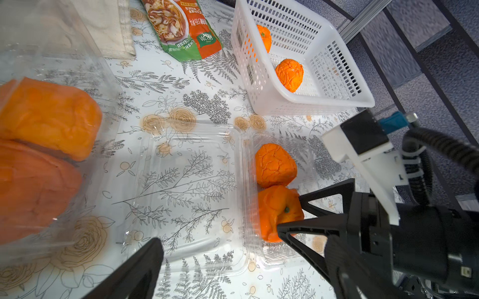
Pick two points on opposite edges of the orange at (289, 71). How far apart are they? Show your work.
Physical size ≈ 6.1 cm
Opposite edges: (280, 62), (301, 83)
Size in the image = sqrt((301 - 280)^2 + (83 - 62)^2) = 30 px
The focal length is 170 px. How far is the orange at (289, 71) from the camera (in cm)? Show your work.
Depth = focal length * physical size / size in the image = 170 * 6.1 / 30 = 34.6 cm
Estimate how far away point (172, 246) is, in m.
0.195
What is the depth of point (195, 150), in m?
0.252
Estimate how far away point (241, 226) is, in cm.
24.4
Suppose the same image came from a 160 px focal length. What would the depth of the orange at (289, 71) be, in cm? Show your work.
Depth = focal length * physical size / size in the image = 160 * 6.1 / 30 = 32.5 cm
